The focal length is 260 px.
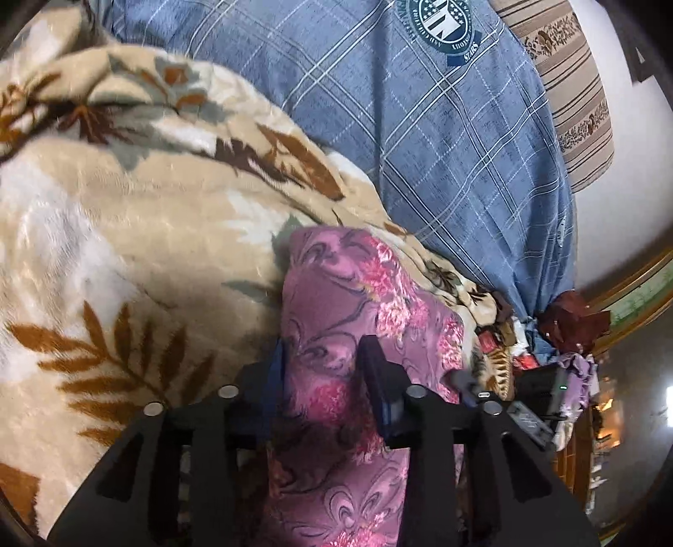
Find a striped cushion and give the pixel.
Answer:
[568,84]

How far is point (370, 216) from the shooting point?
0.308 metres

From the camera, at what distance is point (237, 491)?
0.044 m

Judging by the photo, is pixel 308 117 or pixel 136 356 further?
pixel 308 117

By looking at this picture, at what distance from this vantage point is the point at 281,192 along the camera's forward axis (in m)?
0.212

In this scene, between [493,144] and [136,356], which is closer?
[136,356]

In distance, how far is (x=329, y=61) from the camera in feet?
0.733

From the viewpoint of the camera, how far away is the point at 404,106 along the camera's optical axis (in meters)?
0.270

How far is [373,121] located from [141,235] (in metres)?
0.285

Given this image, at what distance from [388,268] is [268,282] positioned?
0.257 ft

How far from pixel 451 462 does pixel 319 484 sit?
0.192 feet

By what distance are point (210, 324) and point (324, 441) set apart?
3.23 inches

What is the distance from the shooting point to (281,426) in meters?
0.090

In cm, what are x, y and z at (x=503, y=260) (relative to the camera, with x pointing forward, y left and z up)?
(46.2, -38.8, 3.3)

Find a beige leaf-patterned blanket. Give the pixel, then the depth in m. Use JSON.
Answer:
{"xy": [126, 232], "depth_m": 0.107}

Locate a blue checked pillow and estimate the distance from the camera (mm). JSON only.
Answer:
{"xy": [421, 126], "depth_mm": 290}

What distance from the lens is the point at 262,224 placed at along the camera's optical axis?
7.43 inches

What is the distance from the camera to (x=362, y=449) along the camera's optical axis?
0.092 metres

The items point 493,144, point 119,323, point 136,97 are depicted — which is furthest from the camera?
point 493,144

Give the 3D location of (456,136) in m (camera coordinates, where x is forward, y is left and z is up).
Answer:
(0.302, -0.194, 0.202)
